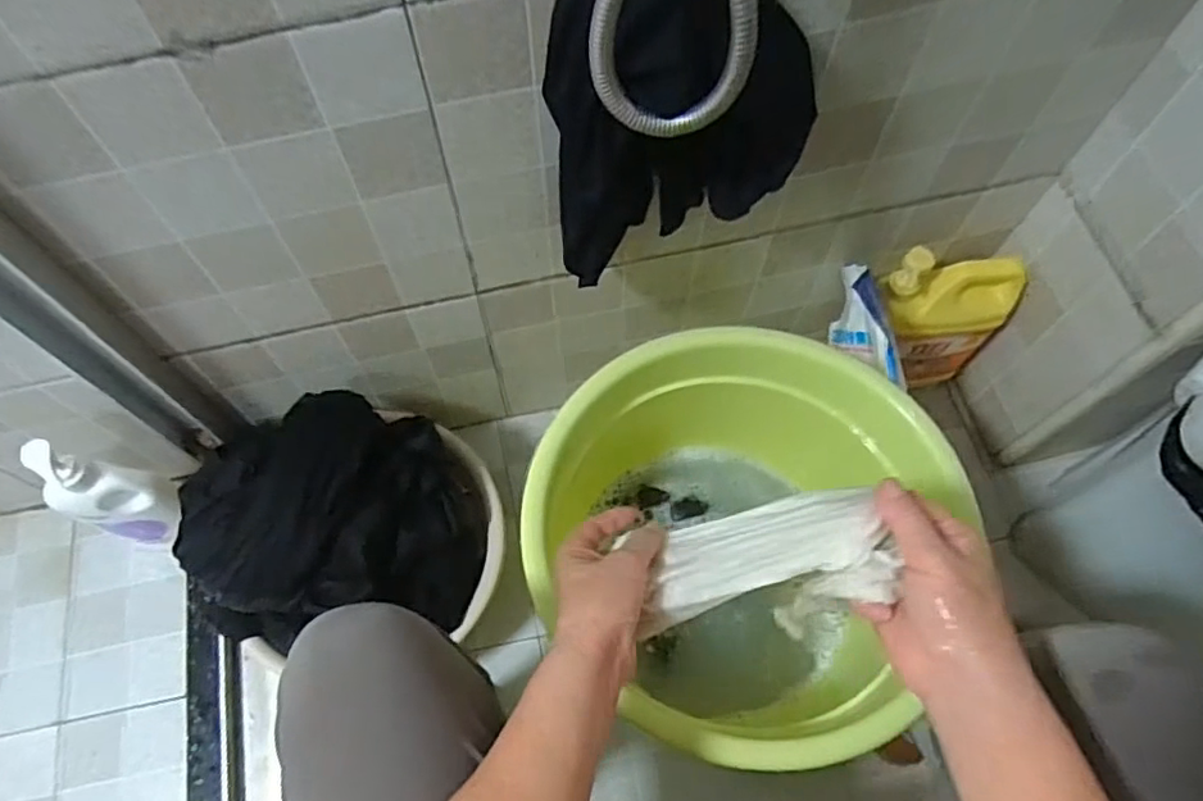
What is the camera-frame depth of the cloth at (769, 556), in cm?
45.4
